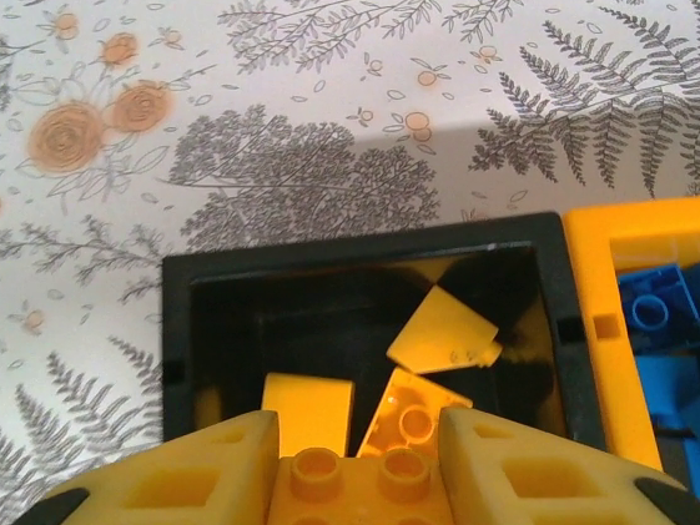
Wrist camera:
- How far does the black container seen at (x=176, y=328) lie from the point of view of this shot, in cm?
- 14.1 centimetres
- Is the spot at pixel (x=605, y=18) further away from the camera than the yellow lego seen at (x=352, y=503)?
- yes
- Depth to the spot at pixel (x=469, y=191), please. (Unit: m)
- 0.226 metres
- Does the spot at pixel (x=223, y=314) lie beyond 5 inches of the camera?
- yes
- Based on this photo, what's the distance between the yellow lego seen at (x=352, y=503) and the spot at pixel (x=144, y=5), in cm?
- 28.2 centimetres
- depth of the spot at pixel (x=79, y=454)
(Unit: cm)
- 21.2 centimetres
